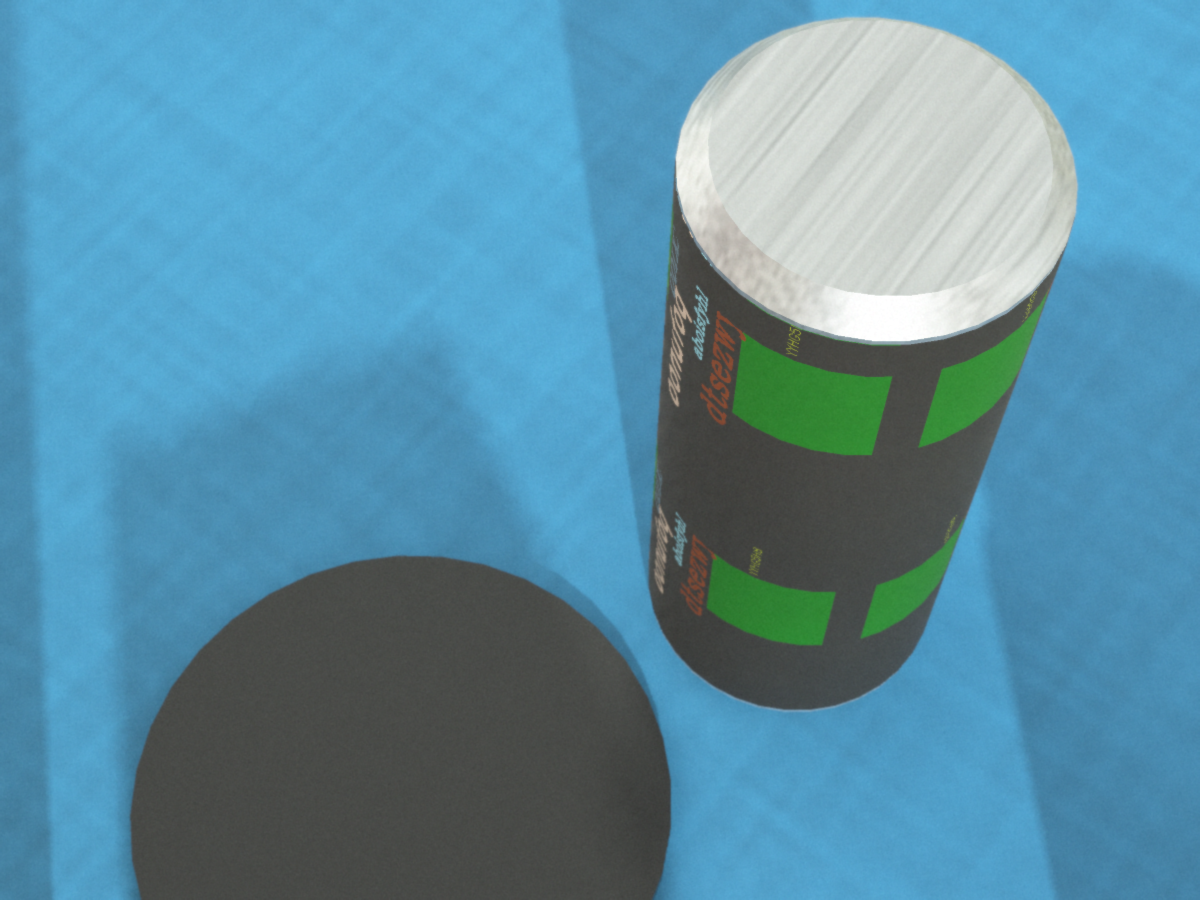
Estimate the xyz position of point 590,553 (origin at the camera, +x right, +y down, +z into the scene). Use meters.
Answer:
(-0.002, 0.020, 0.380)

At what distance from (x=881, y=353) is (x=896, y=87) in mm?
38

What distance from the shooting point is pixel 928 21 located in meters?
0.45

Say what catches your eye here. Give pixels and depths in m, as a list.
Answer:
- can (841, 345): 0.253 m

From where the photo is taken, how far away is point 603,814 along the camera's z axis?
35.1 cm

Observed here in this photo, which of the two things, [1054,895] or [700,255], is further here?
[1054,895]

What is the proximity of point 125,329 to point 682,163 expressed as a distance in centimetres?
17.8

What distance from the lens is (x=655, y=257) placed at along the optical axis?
414 millimetres

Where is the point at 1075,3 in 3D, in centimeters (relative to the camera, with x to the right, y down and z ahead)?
(10.7, -10.0, 44.8)

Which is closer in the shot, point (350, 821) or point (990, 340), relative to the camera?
point (990, 340)

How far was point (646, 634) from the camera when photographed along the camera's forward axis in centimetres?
37.2

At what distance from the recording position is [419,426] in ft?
1.29

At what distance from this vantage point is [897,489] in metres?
0.29

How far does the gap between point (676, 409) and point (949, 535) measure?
2.06 inches

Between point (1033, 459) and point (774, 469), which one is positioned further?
point (1033, 459)

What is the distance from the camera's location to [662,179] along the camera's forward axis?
0.42 m

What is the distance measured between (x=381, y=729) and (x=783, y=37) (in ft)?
0.50

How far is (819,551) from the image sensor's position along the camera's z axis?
30.3 centimetres
